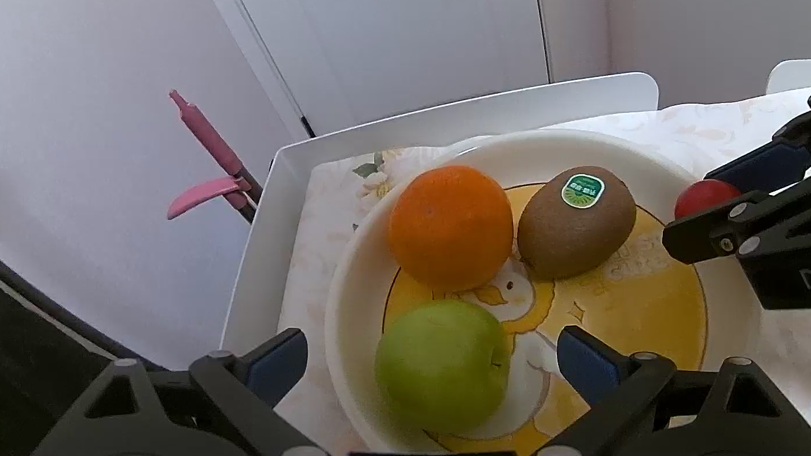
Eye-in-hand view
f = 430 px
(1) In a left-right mirrored copy of the photo, which side of the green apple is the kiwi on, right or left?
Solution: Left.
(2) If this photo were rotated 90 degrees counterclockwise, would the green apple be above or below the kiwi?
Solution: Below.
(3) Which way should the white bowl @ [531, 157] slide to reach the farther side edge of the photo, right or left?
Solution: Left.
(4) If you faced the camera, which of your ears, right or left, would be nearer to the white bowl @ [531, 157]?
Solution: Left.
